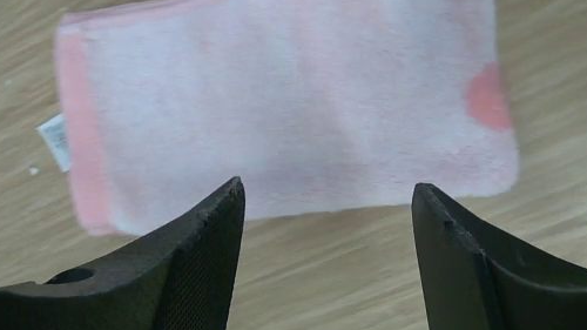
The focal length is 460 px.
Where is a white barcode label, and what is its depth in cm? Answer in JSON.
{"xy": [53, 129], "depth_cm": 26.9}
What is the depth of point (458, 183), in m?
0.23
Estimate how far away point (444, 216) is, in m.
0.11
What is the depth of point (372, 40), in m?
0.22
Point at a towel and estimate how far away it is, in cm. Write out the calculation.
Pixel: (332, 80)
Edge pixels: (66, 120), (495, 54)
Size in pixels = √((495 − 66)² + (120 − 54)²) = 434 px
Real size ≈ 22.1 cm
Depth = focal length × real size ÷ size in pixels = 460 × 22.1 ÷ 434 = 23.4 cm
